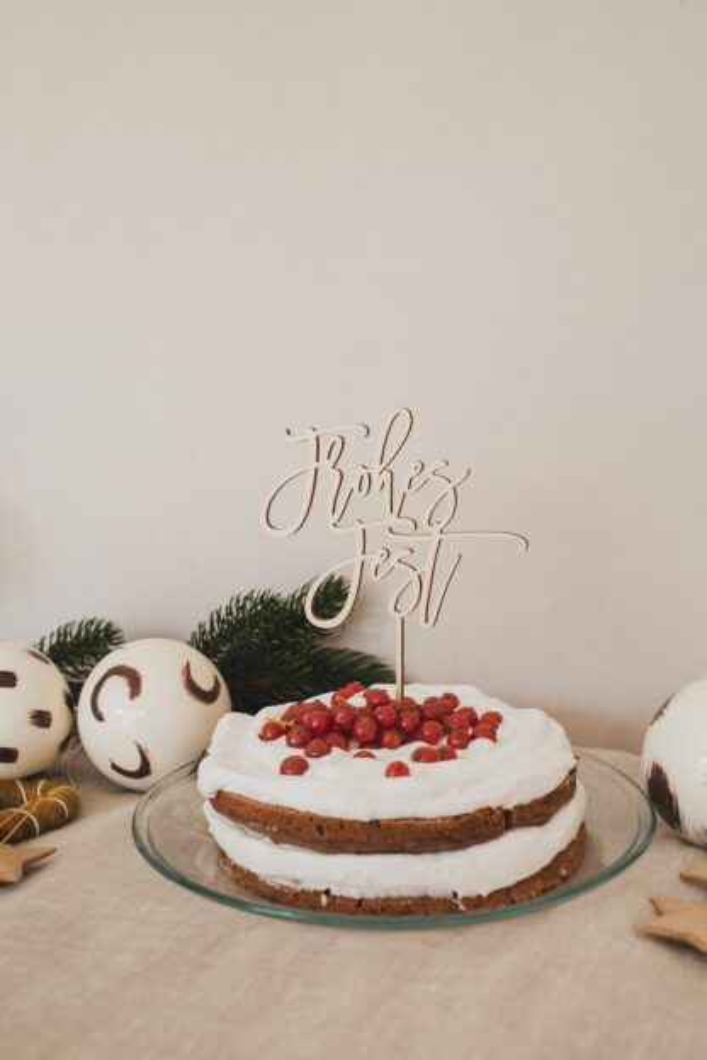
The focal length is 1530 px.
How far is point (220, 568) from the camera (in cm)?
116.4
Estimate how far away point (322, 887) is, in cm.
83.1
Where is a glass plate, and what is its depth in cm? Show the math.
Pixel: (204, 873)
Opposite edges: (143, 853), (648, 843)
Size in pixels = sqrt((648 - 143)^2 + (853 - 843)^2) = 505 px
Physical size ≈ 29.6 cm
Depth = focal length * physical size / size in pixels = 1530 * 29.6 / 505 = 89.7 cm
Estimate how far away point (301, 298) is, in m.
1.113
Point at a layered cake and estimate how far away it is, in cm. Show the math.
Pixel: (393, 800)
Opposite edges: (203, 794), (583, 807)
Size in pixels = sqrt((583 - 203)^2 + (807 - 794)^2) = 380 px
Physical size ≈ 21.0 cm
Depth = focal length * physical size / size in pixels = 1530 * 21.0 / 380 = 84.6 cm
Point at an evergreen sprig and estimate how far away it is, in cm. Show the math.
Pixel: (281, 648)
Opposite edges: (189, 639), (390, 668)
Size in pixels = sqrt((390 - 189)^2 + (668 - 639)^2) = 203 px
Physical size ≈ 14.6 cm
Depth = focal length * physical size / size in pixels = 1530 * 14.6 / 203 = 110.0 cm
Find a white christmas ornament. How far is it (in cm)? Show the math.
Pixel: (150, 710)
Opposite edges: (94, 765), (204, 656)
Size in pixels = sqrt((204 - 94)^2 + (765 - 656)^2) = 155 px
Physical size ≈ 10.2 cm
Depth = focal length * physical size / size in pixels = 1530 * 10.2 / 155 = 100.7 cm
